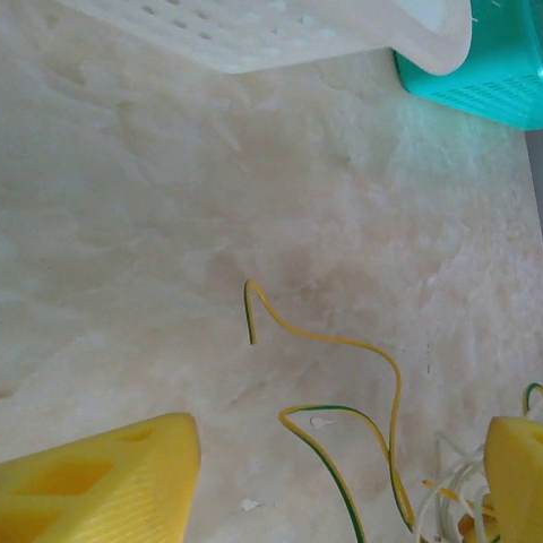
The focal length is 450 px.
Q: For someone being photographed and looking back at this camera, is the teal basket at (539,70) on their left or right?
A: left
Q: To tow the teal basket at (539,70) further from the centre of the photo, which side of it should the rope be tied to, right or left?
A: right
